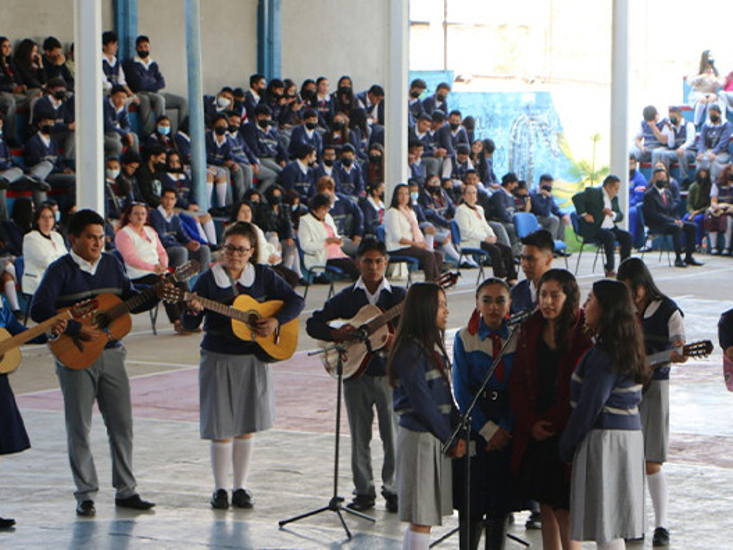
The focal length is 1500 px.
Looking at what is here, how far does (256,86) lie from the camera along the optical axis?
26.4 metres

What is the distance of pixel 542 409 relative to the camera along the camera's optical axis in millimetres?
7016

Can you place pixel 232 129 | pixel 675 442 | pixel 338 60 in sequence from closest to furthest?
1. pixel 675 442
2. pixel 232 129
3. pixel 338 60

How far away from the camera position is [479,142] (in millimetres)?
28371

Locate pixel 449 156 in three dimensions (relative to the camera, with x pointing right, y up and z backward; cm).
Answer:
(154, 222, -2799)

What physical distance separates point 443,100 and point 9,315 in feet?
69.9

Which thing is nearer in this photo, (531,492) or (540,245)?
(531,492)

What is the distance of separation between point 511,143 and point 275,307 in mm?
28575

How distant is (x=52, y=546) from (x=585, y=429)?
3.25 meters

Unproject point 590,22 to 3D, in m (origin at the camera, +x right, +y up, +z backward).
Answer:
(6.50, 7.31, -43.26)

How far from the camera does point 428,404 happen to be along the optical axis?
6999 mm

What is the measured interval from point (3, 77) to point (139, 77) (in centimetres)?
244

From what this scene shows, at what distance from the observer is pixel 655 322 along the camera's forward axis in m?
8.35

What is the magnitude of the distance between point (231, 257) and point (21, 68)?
14.7 meters

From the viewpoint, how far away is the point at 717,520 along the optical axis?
881 centimetres

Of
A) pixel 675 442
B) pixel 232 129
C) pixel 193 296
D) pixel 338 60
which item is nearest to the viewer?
pixel 193 296

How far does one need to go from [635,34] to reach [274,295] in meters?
34.0

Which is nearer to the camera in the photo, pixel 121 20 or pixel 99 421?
pixel 99 421

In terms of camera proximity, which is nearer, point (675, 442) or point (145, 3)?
point (675, 442)

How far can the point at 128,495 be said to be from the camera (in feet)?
30.2

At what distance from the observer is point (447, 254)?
23.0 m

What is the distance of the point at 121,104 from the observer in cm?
2267

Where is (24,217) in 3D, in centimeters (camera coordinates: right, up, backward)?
(-425, 72, -1884)
